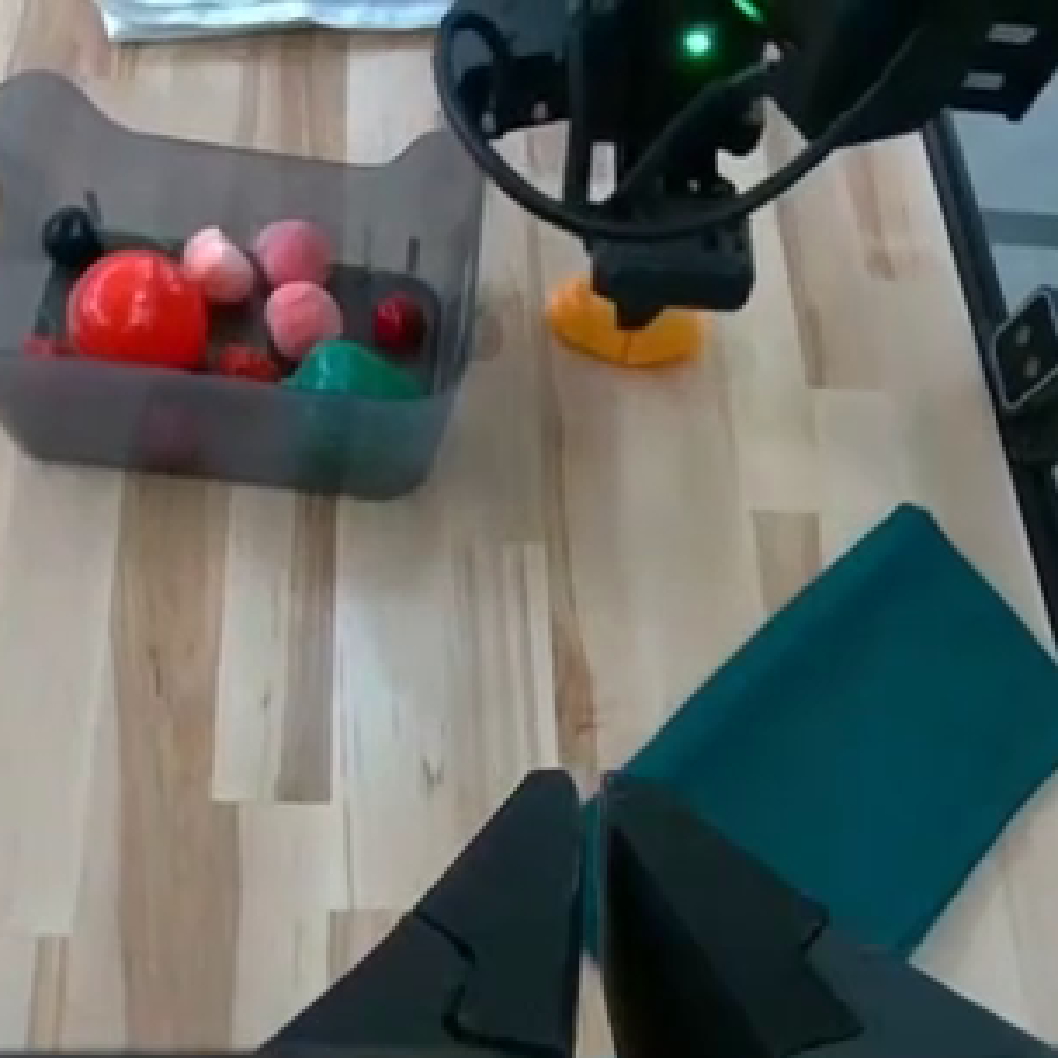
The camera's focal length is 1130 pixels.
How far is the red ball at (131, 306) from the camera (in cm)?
44.3
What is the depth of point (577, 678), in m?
0.457
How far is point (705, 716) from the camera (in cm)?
44.5
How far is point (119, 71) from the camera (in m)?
0.556
